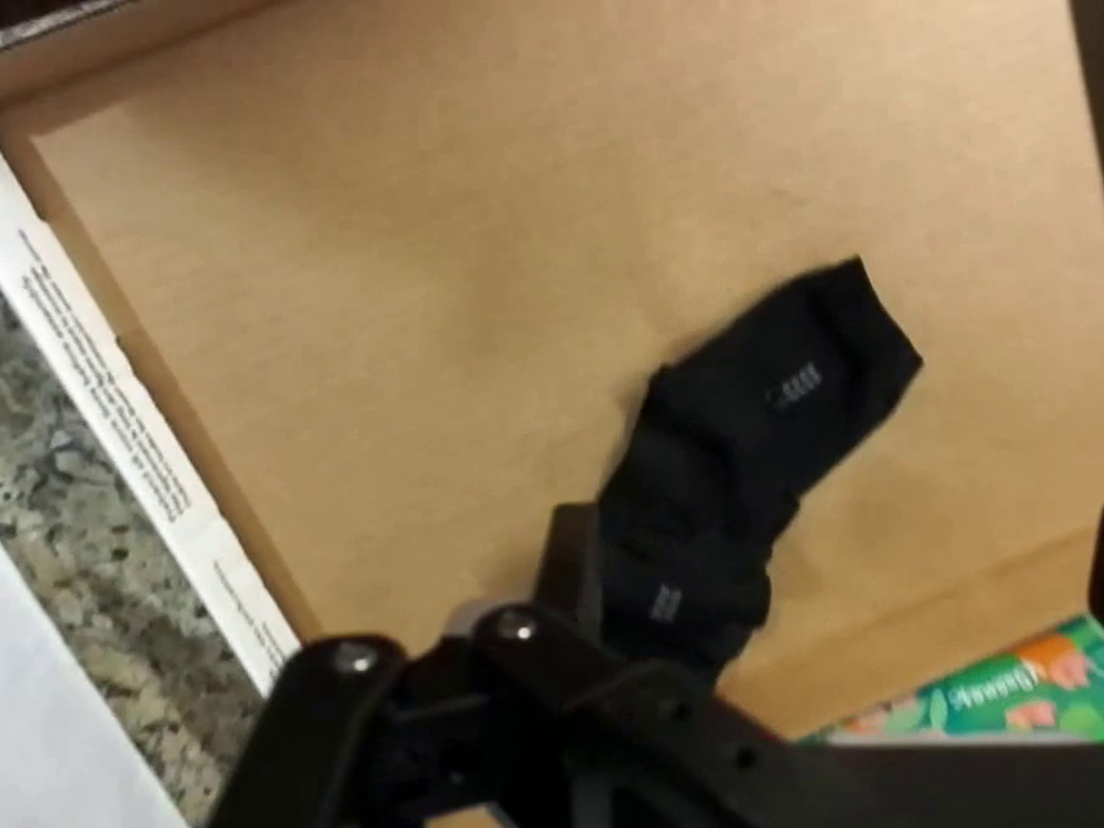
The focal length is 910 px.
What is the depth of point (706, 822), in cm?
8.0
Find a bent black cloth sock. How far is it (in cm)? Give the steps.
Position in the image: (730, 460)
Endpoints: (645, 396), (805, 495)
Apparent span = √((805 - 645)² + (495 - 396)²) = 188 px
Physical span ≈ 7.8 cm
Depth = focal length · physical span / apparent span = 910 · 7.8 / 188 = 37.8 cm
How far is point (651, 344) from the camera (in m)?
0.356
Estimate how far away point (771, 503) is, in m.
0.364
